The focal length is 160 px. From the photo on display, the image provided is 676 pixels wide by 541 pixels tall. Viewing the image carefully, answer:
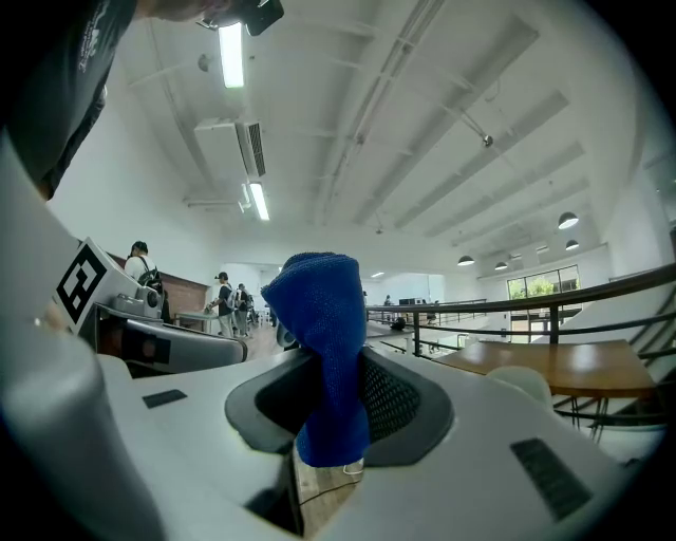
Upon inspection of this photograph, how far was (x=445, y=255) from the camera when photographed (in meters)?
5.697

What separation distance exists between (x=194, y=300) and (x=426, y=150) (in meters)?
5.670

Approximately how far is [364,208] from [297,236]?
6.848 feet

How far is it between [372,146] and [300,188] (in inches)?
67.32

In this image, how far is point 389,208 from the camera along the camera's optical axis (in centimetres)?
432.2

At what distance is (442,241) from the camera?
5.695 m

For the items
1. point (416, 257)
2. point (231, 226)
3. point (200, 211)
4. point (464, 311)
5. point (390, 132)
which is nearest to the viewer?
point (464, 311)

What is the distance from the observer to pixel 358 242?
196.88 inches

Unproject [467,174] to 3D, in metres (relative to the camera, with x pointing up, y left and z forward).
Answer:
(2.096, -2.836, 2.679)

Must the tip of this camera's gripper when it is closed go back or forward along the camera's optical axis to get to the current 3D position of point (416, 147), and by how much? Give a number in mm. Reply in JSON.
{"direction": "forward", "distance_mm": 2192}

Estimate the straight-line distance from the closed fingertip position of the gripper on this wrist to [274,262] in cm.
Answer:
461.4

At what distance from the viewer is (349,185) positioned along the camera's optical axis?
10.863 feet

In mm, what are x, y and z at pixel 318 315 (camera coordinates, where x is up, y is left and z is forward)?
(-26, 12, 87)

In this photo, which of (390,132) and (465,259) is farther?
(465,259)

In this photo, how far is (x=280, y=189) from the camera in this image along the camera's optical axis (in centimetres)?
319.7

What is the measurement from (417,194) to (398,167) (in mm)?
1247

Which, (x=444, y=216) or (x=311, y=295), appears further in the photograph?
(x=444, y=216)

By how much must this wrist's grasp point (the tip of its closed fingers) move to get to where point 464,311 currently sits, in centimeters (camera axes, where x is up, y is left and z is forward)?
(-31.9, -111.2, 107.9)

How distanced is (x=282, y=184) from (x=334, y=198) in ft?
3.804

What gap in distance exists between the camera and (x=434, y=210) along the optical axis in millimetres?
4175

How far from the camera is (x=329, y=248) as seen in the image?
15.645ft

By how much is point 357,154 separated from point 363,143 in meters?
0.247

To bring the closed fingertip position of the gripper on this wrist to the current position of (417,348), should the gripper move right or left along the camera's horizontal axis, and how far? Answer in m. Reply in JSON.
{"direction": "right", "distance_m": 0.951}

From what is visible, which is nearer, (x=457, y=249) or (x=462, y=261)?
(x=462, y=261)

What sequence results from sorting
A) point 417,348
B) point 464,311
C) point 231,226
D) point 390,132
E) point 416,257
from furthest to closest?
1. point 416,257
2. point 231,226
3. point 390,132
4. point 417,348
5. point 464,311

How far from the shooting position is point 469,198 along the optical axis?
341.6 cm

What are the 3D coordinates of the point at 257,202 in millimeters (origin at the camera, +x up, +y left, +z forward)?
(1215, 1492, 2597)
